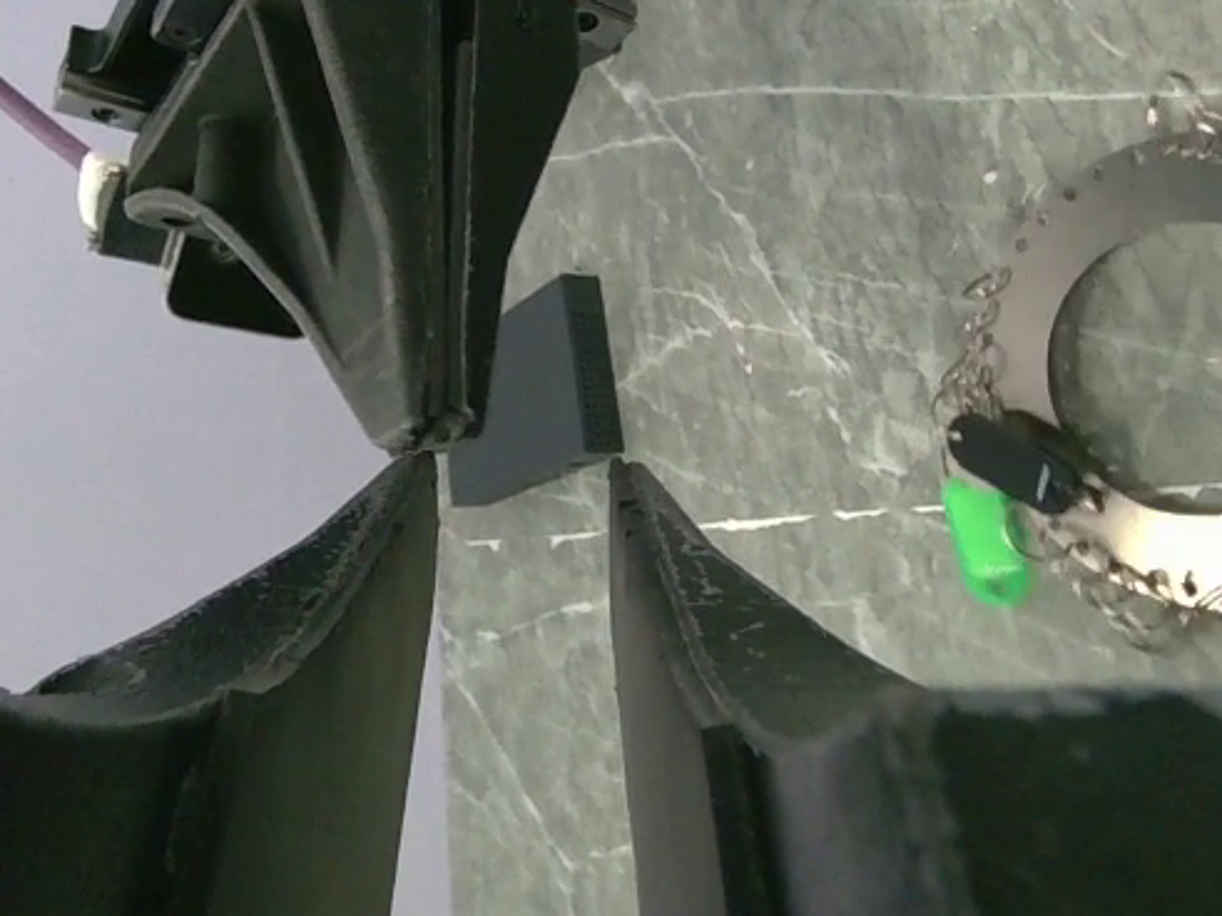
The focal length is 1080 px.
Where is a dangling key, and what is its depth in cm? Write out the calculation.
Position in the image: (996, 449)
Endpoints: (950, 423), (1079, 498)
Apparent size = sqrt((1079 - 950)**2 + (498 - 423)**2) = 149 px
Real size ~ 5.2 cm
Distance from the camera = focal length * real size / apparent size = 1080 * 5.2 / 149 = 37.7 cm
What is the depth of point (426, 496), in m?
0.133
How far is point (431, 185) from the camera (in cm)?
15.8
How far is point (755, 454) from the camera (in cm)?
48.6
